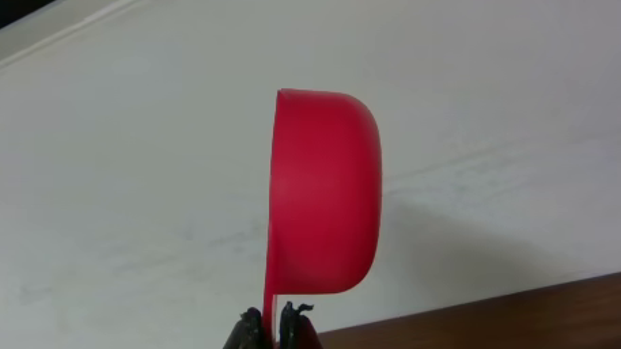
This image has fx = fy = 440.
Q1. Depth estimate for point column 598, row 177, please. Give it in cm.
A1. 37.0cm.

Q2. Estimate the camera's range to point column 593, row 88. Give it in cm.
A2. 33.8cm.

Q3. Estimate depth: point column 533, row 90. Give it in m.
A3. 0.339m.

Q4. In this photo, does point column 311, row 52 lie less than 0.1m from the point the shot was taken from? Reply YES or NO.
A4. NO.

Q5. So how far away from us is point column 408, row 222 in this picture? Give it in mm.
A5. 392mm.

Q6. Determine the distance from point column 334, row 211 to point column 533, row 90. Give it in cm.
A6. 29.8cm.

